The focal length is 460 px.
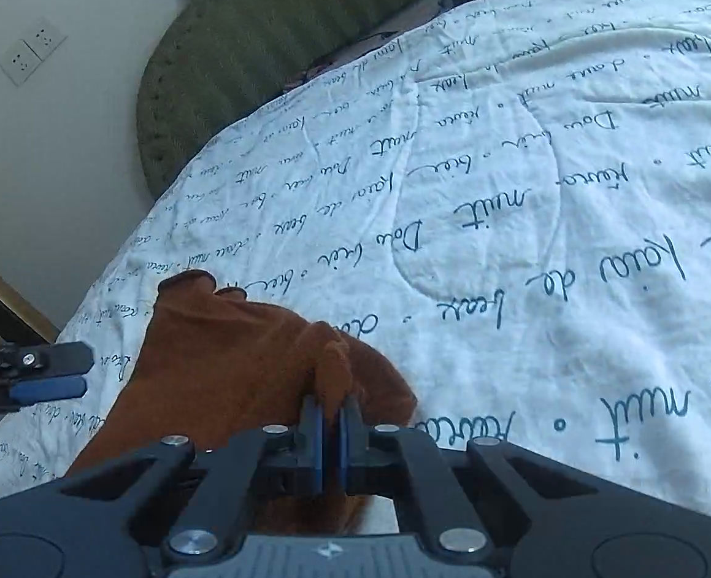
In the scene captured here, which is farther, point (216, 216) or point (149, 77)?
point (149, 77)

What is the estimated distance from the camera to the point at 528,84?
1.039 ft

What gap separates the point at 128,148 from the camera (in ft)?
3.304

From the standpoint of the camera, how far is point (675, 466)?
105 millimetres

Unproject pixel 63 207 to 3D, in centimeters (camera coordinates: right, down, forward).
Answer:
(-73.8, -21.4, 98.6)

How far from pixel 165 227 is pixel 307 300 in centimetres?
35.8

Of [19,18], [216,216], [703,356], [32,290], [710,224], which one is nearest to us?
[703,356]

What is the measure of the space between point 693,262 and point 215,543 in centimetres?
18.3

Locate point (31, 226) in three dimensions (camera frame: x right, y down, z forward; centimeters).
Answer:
(-83.0, -16.8, 96.3)

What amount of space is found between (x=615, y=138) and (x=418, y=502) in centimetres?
23.9

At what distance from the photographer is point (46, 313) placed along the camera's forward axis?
1052 mm

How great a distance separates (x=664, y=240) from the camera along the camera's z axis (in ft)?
0.528

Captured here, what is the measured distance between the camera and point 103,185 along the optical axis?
1014 millimetres

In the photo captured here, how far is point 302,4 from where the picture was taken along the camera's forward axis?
0.982 meters

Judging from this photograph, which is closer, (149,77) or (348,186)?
(348,186)

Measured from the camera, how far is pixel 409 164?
33.3 centimetres

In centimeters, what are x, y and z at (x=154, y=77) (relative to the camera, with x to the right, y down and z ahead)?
(-46.8, -50.6, 93.3)

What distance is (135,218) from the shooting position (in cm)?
108.0

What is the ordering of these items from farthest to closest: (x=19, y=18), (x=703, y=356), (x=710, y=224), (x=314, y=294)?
(x=19, y=18)
(x=314, y=294)
(x=710, y=224)
(x=703, y=356)

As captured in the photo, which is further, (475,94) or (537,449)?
(475,94)

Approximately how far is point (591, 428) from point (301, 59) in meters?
1.115

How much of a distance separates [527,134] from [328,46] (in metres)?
0.946

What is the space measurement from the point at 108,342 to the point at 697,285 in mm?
484
